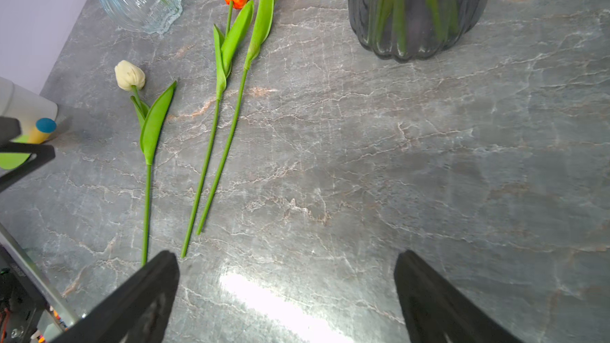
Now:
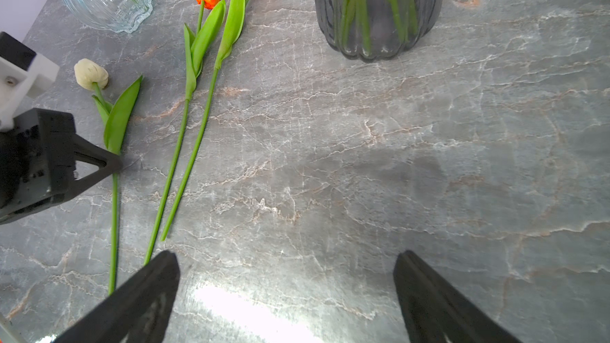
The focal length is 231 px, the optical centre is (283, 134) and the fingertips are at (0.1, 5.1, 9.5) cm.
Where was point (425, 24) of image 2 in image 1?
[467, 23]
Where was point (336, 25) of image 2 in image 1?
[370, 24]
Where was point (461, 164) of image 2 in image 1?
[504, 172]
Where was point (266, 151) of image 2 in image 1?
[296, 152]
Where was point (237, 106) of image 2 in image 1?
[267, 107]
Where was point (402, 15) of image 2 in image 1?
[442, 14]
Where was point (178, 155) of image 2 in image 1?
[210, 153]
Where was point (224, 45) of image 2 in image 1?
[253, 45]
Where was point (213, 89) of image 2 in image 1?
[242, 89]
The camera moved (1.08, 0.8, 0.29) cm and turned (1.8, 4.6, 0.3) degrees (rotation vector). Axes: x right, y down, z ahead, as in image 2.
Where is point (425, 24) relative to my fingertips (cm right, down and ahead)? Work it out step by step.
Match in image 1: (467, 23)
Lens distortion: small, but non-square pixels can throw off triangulation
Estimated depth ≈ 18.3 cm
Right of the camera ≈ 11.2 cm
Down from the camera ≈ -8.1 cm
From the fingertips = (right, down, depth) - fingertips = (11.2, -8.1, 18.3) - (0.1, 5.1, 9.5) = (11.1, -13.2, 8.8) cm
Would the fingertips close on that exact spot? no
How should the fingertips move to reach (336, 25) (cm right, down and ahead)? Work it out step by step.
Match in image 1: (370, 24)
Lens distortion: small
With the camera's turn undone = (370, 24) rotated by (-1.8, -4.6, -0.3) degrees = (348, 35)
Shift in x = 348 - 336 = 12 px
Pixels from centre = 348 - 283 = 65 px
Depth = (focal length · move right - pixels from centre · move ahead) / shift = (231 · 1.08 - 65 · 0.29) / 12 = (249.48 - 18.85) / 12 = 230.63 / 12 = 19.2 cm
Right of the camera ≈ 4.4 cm
Down from the camera ≈ -8.4 cm
From the fingertips = (right, down, depth) - fingertips = (4.4, -8.4, 19.2) - (0.1, 5.1, 9.5) = (4.3, -13.5, 9.7) cm
Would the fingertips close on that exact spot? no
